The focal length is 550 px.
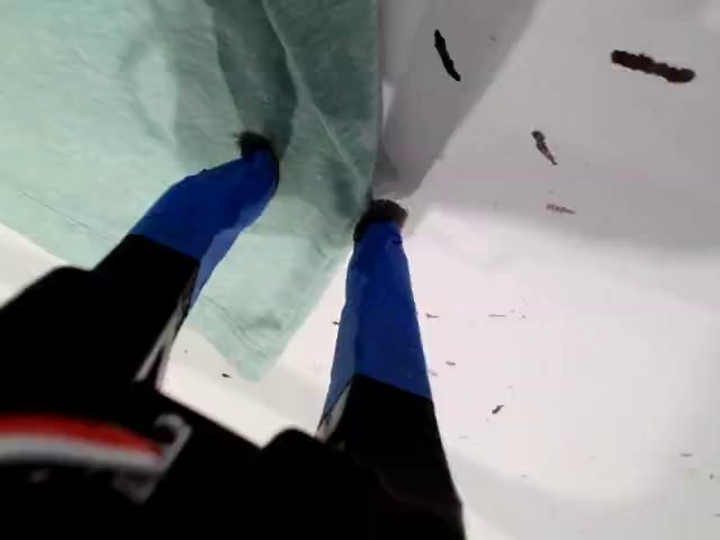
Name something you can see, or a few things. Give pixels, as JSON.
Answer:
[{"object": "shirt", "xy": [114, 91]}]

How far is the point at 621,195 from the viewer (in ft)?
0.449
